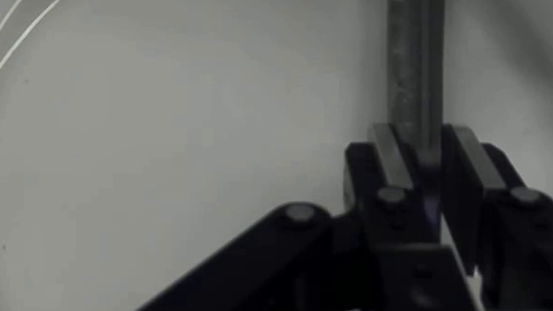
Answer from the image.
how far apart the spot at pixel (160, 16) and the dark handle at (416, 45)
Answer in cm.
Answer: 7.3cm
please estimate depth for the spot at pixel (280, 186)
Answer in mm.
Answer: 184mm
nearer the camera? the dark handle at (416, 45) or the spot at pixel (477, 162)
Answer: the spot at pixel (477, 162)
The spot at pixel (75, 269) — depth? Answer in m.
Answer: 0.190m
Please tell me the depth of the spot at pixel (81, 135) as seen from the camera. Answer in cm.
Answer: 18.5cm
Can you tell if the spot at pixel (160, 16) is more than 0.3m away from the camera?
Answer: no
